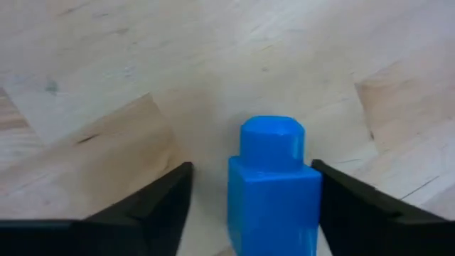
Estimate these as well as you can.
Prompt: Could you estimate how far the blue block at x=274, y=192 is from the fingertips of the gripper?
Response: 27 millimeters away.

